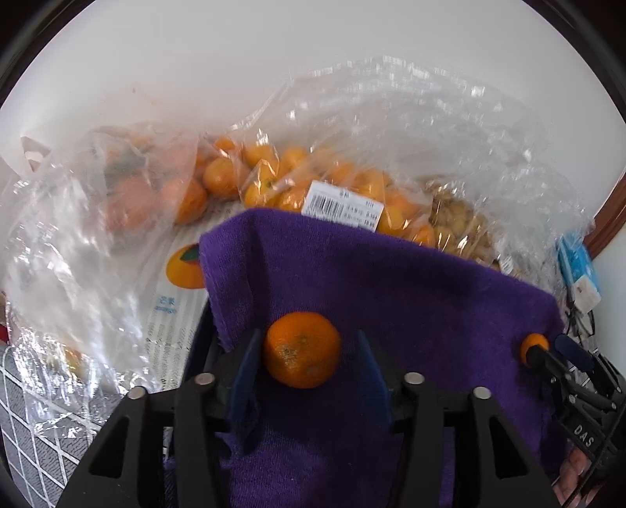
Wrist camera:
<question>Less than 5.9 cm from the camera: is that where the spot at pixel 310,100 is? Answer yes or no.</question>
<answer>no</answer>
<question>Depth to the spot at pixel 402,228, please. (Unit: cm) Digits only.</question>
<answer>16.9</answer>
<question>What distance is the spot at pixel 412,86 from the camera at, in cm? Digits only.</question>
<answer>11.9</answer>
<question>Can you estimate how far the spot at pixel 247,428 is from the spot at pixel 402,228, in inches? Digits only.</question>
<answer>6.5</answer>
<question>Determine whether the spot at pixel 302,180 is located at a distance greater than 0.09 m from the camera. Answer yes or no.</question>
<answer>yes</answer>
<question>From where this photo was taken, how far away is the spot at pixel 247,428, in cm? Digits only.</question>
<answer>10.3</answer>
